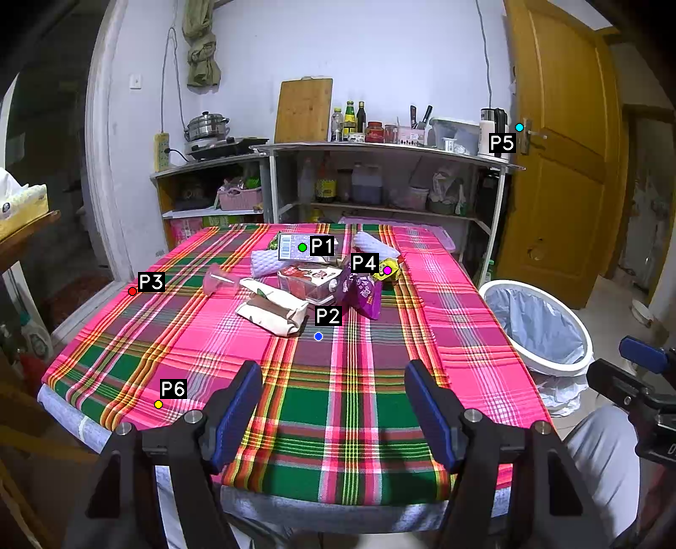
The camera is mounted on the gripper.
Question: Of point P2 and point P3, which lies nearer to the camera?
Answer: point P2

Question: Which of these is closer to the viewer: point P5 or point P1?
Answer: Point P1 sits closer.

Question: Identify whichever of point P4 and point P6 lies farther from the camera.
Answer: Point P4 is the more distant one.

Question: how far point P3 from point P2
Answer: They're about 341 mm apart.

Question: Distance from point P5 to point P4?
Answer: My estimate is 1188 mm.

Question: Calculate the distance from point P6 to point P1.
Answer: About 249 mm apart.

